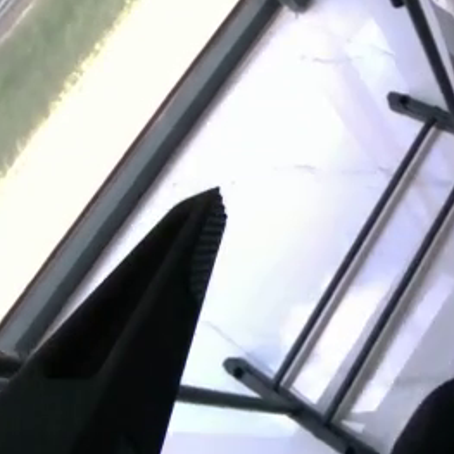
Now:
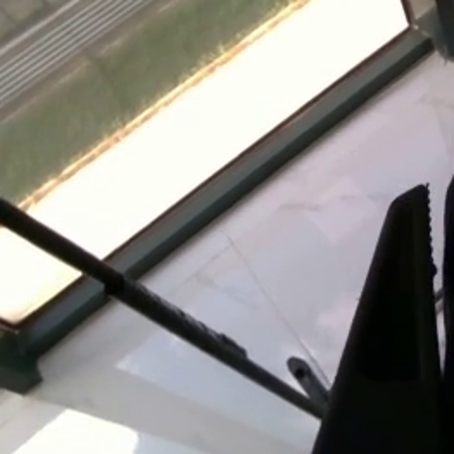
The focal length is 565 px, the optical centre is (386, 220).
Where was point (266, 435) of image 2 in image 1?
[251, 439]
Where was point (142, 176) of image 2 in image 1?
[47, 220]
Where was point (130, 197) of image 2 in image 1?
[41, 245]
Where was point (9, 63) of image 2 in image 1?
out of view
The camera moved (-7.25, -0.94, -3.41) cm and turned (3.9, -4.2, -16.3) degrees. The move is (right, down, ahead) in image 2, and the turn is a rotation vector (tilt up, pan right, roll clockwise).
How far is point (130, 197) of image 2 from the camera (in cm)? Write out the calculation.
Match in image 1: (41, 245)
Lens distortion: small
Without the rotation = (41, 245) rotated by (-3.9, 4.2, 16.3) degrees = (96, 193)
Parallax in x = 96 − 130 = -34 px
Pixels from centre = 96 − 386 = -290 px
Depth = (focal length × move right − pixels from centre × move ahead) / parallax = (565 × (-7.25) − (-290) × (-3.41)) / (-34) = (-4096.25 − 988.9) / (-34) = -5085.15 / (-34) = 149.6 cm
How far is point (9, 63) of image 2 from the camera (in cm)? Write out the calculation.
Match in image 1: out of view, so can't triangulate
Depth by eye ≈ 113.3 cm
